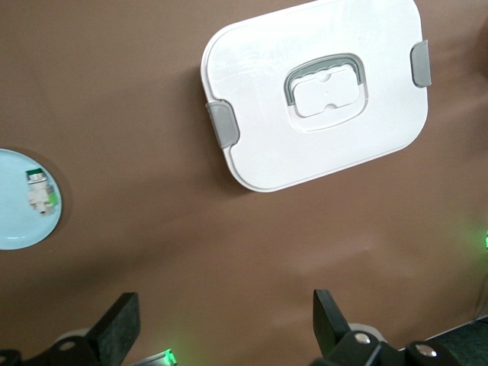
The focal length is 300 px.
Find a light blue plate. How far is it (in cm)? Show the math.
Pixel: (24, 228)
Edge pixels: (30, 158), (30, 245)
Apparent size = 245 - 158 = 87 px
True size ≈ 16.0 cm
Distance = focal length * true size / apparent size = 300 * 16.0 / 87 = 55.2 cm
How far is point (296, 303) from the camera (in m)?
0.70
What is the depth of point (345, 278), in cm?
70.1
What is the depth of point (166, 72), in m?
0.52
